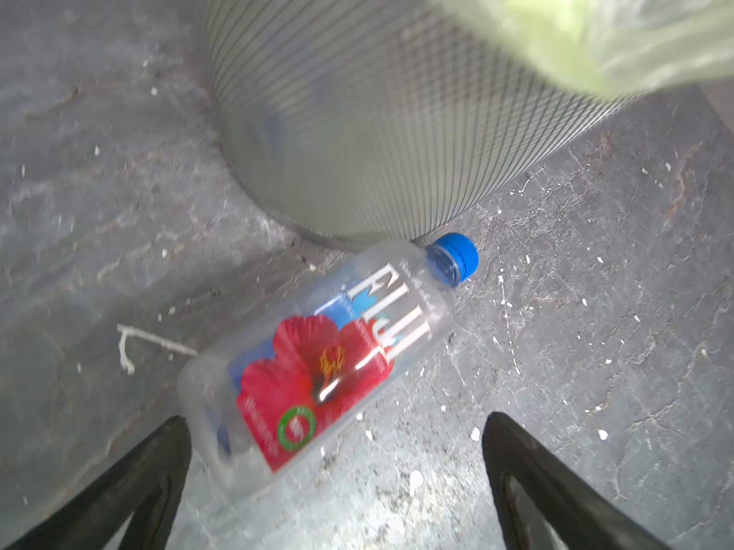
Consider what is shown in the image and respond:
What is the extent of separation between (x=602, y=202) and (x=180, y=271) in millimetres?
392

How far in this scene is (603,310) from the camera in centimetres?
29.3

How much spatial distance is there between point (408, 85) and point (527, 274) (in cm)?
22.3

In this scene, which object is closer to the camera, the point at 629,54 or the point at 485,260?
the point at 629,54

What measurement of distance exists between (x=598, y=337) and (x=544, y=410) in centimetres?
8.8

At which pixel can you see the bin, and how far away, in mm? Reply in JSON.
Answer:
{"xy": [375, 142], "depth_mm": 124}

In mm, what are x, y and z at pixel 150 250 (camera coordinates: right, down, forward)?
(-134, -14, 177)

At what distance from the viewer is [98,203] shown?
173 millimetres

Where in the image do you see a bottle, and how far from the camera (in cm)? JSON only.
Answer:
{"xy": [318, 362], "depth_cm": 13.0}

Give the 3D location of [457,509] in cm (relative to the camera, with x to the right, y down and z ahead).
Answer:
(5.4, 13.5, 20.2)

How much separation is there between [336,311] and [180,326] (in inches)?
4.02

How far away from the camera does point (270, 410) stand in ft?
0.392

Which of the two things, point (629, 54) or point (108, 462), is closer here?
point (629, 54)

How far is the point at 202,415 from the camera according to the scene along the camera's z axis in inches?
4.62

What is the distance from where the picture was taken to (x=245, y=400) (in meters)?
0.117

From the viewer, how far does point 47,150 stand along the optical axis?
0.170 meters

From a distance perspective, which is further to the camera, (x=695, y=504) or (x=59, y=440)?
(x=695, y=504)

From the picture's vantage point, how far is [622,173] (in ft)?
1.190

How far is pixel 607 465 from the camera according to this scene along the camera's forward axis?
249 mm
